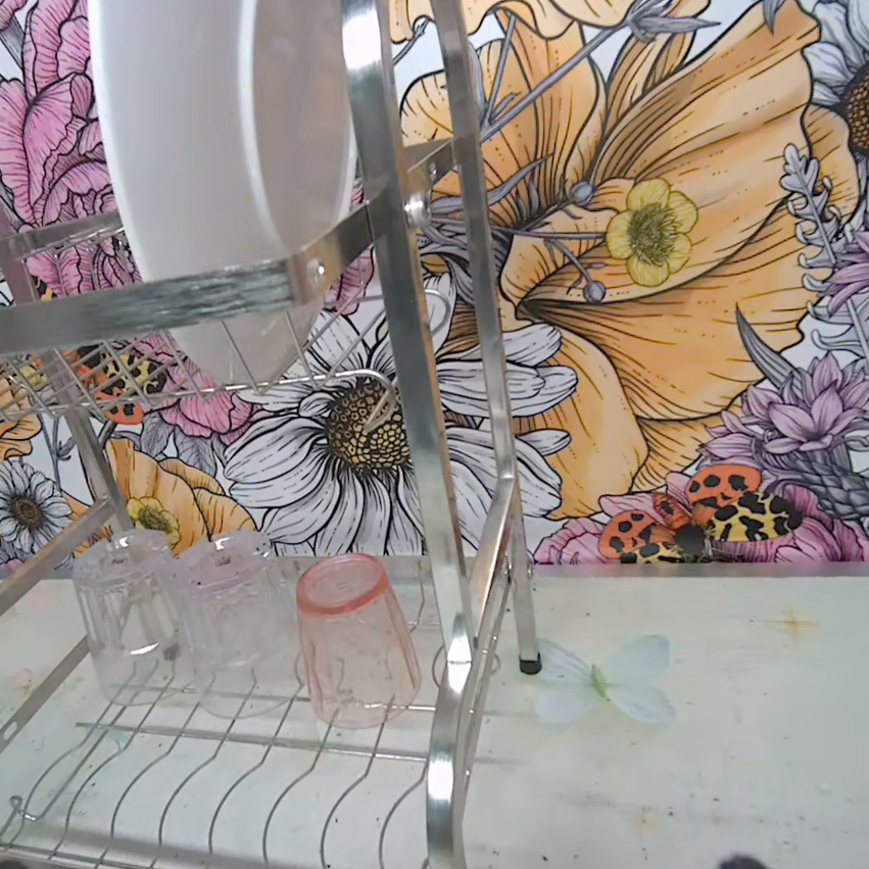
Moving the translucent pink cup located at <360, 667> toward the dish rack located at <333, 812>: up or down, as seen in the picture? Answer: Down
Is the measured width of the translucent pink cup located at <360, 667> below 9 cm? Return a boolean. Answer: True
